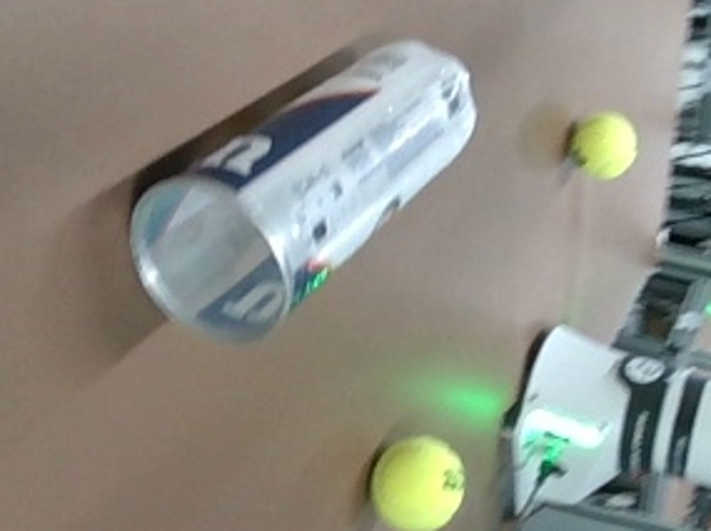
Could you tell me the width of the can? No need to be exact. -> 7 cm
